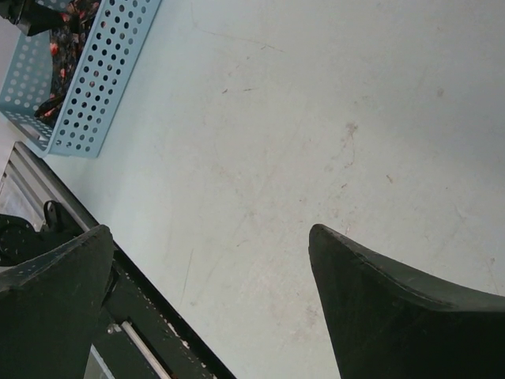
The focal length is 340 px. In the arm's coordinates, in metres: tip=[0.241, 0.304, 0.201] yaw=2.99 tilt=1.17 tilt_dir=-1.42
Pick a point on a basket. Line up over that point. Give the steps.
Basket: pixel (102, 87)
Going straight down, the gripper lands at: (339, 242)
Gap right in the image ≈ -0.289 m
Gap up in the image ≈ 0.220 m
Image right, in the arm's axes = (cos(yaw), sin(yaw)) = (cos(2.99), sin(2.99)) = (-0.989, 0.151)
Image up, in the arm's axes = (-sin(yaw), cos(yaw)) = (-0.151, -0.989)
Move = gap right × image right + gap up × image up = -0.289 × (-0.989, 0.151) + 0.220 × (-0.151, -0.989) = (0.253, -0.261) m
Target = tip + move = (0.241, 0.304) + (0.253, -0.261) = (0.494, 0.043) m
Length of the move = √(0.253² + (-0.261)²) = 0.363 m
Lined up before moving (within 0.02 m)? 0.363 ≥ 0.02, so no
